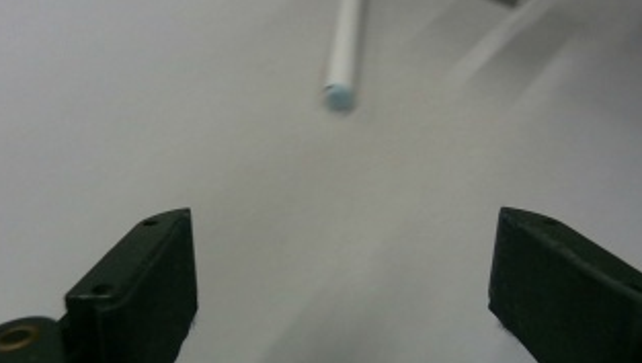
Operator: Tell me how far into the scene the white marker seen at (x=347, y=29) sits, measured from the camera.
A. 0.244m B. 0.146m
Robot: A
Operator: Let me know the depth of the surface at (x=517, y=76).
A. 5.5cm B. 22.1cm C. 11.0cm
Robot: B
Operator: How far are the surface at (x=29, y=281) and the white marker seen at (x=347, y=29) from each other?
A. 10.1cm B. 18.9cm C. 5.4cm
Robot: B
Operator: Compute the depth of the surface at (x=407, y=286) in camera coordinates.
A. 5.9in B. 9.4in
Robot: A
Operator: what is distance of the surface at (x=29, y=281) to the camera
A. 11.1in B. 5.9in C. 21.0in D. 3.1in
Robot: B
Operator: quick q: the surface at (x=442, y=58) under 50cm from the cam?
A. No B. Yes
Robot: B
